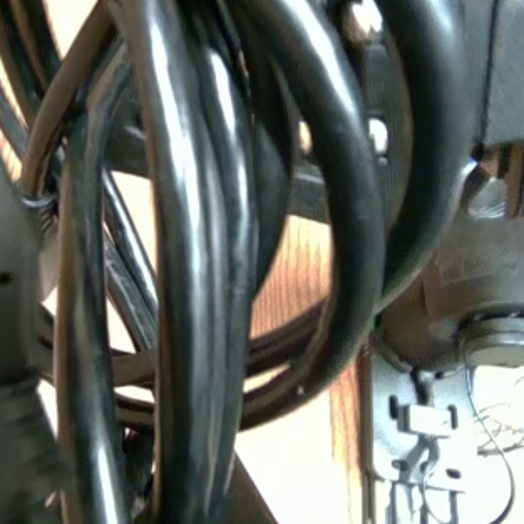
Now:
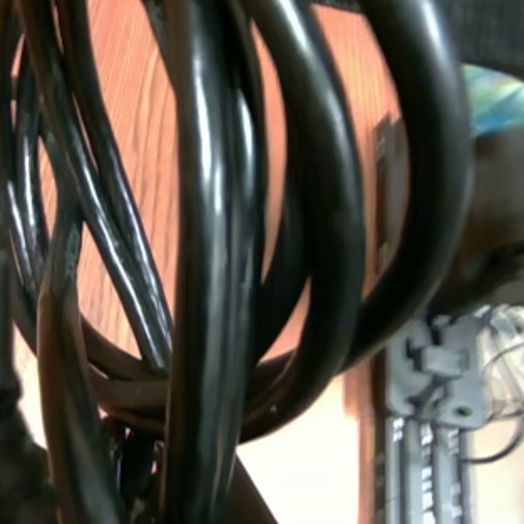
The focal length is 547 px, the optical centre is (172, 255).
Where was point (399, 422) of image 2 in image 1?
[387, 486]
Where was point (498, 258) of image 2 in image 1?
[467, 323]
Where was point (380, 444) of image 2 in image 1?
[368, 510]
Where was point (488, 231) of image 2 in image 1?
[456, 295]
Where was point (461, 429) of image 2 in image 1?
[452, 492]
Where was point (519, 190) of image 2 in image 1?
[486, 253]
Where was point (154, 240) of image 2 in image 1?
hidden
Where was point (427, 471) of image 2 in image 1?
out of view
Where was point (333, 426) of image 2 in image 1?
[319, 490]
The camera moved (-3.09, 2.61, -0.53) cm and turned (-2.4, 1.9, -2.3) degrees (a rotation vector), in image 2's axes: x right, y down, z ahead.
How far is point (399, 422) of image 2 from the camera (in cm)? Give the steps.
Match in image 1: (387, 486)
Lens distortion: small
Corrected for the turn = (387, 486) rotated by (2.4, -1.9, 2.3) degrees = (354, 465)
Shift in x = 354 - 399 = -45 px
Pixels from centre = 354 - 172 = 182 px
Depth = (focal length · move right - pixels from centre · move ahead) / shift = (547 · (-3.09) - 182 · (-0.53)) / (-45) = (-1690.23 - (-96.46)) / (-45) = -1593.77 / (-45) = 35.4 cm
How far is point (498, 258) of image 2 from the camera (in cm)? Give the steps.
Match in image 1: (467, 323)
Lens distortion: small
Corrected for the turn = (467, 323) rotated by (2.4, -1.9, 2.3) degrees = (440, 310)
Shift in x = 440 - 498 = -58 px
Pixels from centre = 440 - 172 = 268 px
Depth = (focal length · move right - pixels from centre · move ahead) / shift = (547 · (-3.09) - 268 · (-0.53)) / (-58) = (-1690.23 - (-142.04)) / (-58) = -1548.19 / (-58) = 26.7 cm
